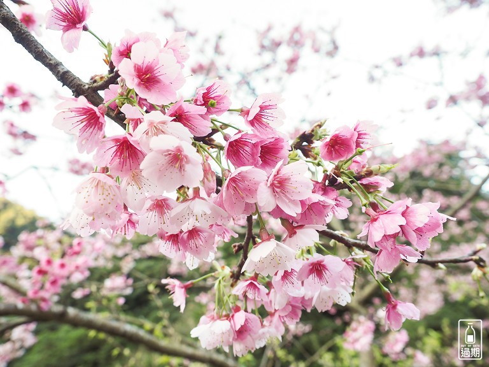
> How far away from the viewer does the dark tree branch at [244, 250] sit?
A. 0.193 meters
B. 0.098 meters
A
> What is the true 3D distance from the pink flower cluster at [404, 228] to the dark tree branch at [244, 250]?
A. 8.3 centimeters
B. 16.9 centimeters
A
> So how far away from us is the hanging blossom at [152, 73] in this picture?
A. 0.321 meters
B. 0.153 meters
B
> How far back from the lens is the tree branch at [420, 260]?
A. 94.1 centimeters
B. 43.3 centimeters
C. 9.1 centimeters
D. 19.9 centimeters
D
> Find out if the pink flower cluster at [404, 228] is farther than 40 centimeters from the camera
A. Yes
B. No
B
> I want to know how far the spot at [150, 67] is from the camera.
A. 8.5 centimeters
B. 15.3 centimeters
B
